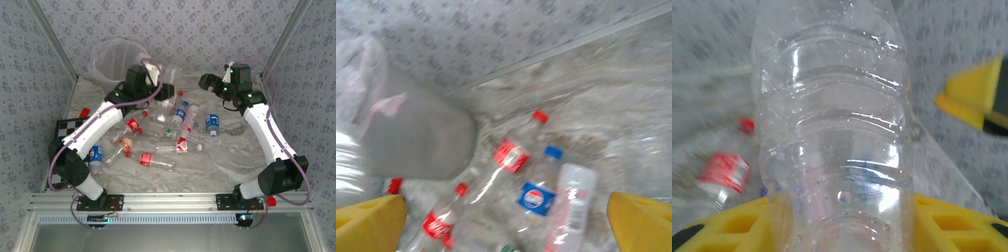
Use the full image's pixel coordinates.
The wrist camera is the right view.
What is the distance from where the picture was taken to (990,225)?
2.39 inches

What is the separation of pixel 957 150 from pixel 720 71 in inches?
28.25

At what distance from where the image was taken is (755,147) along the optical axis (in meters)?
0.397

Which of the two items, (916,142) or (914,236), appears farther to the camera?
(916,142)

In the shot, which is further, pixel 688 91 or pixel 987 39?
pixel 987 39

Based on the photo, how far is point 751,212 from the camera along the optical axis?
72 mm

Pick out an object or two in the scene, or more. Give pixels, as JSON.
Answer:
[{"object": "ribbed bottle", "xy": [832, 121]}]

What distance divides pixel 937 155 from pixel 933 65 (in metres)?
0.280

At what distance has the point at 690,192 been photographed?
318 mm

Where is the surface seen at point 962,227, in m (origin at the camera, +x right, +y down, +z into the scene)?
(0.040, 0.034, 0.068)

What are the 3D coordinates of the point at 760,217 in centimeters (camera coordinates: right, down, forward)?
(-2.7, 3.0, 6.8)

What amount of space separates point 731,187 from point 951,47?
0.644 meters

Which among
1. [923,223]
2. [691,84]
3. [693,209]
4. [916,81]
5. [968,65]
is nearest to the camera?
[923,223]

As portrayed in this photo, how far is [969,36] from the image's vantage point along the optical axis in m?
0.551

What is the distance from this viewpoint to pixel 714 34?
1.350 ft

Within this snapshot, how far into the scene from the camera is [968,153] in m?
0.650

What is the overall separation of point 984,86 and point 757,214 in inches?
5.85

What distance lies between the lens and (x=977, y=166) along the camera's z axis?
2.110 feet
